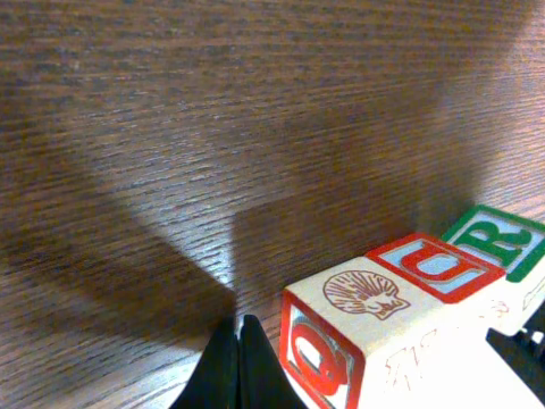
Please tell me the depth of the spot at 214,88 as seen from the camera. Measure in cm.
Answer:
7.1cm
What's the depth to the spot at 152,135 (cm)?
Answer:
6.7cm
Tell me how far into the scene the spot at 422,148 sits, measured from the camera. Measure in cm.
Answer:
12.0cm
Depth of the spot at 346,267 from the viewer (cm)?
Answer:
11.2cm
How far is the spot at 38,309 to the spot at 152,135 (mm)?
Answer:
39mm
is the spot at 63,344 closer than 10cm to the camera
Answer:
yep
